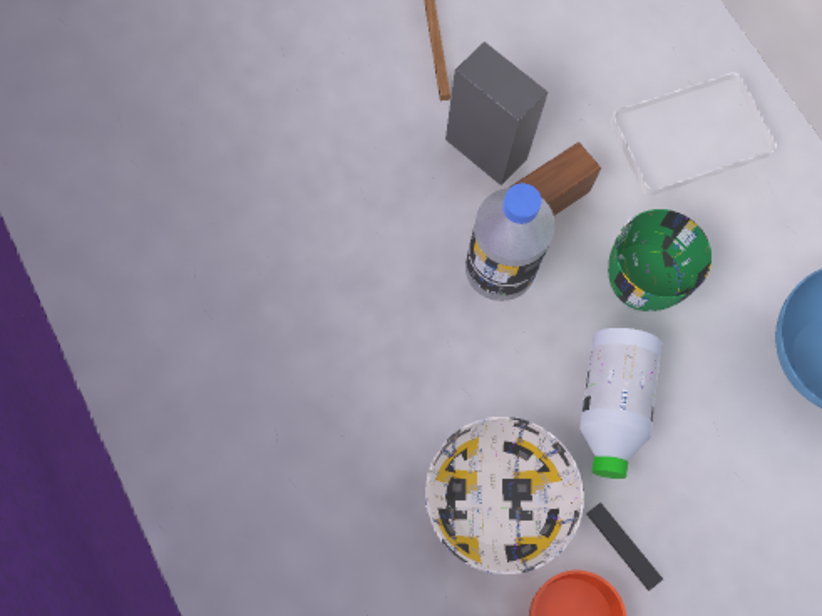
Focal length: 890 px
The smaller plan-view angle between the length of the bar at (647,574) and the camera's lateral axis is 52 deg.
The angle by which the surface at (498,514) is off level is 0 deg.
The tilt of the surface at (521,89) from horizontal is 0 deg.
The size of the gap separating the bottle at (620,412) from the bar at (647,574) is 2.3 cm.
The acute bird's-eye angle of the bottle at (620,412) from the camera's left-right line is 79 deg.
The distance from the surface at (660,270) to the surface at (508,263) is 18.1 cm.
